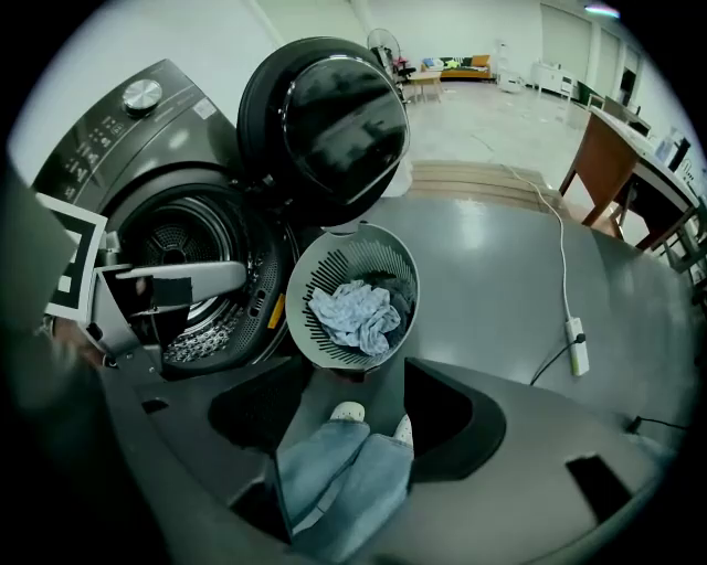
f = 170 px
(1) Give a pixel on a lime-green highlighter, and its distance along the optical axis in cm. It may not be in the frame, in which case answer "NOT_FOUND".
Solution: NOT_FOUND
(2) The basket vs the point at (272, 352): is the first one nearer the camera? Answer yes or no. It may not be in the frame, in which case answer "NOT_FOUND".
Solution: No.
